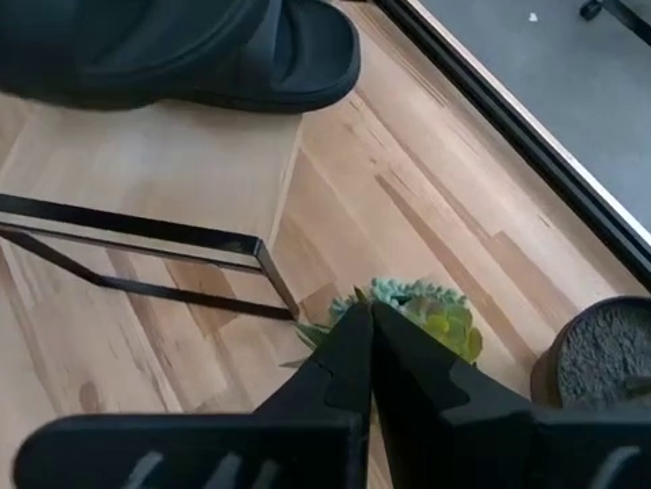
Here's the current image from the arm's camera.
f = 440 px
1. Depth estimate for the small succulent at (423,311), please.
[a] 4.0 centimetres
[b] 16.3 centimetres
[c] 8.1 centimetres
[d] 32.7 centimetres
d
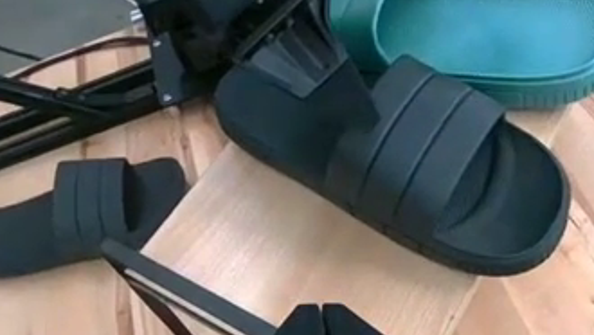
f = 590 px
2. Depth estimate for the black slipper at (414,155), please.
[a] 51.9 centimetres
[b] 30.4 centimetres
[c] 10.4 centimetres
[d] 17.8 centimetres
b
